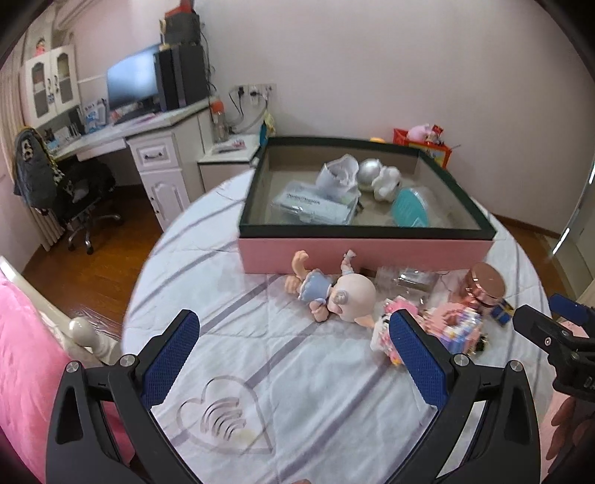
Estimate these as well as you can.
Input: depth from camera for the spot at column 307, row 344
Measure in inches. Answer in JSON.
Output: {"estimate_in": 6.7}
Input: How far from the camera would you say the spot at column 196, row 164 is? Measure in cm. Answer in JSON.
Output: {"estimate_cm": 110.5}
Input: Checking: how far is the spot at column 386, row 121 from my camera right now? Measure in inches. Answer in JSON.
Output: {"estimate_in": 46.2}
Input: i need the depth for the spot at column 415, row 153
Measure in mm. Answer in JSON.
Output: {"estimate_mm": 353}
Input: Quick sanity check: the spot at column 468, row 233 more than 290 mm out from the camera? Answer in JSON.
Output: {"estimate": false}
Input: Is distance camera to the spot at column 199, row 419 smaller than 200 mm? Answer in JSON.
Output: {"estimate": true}
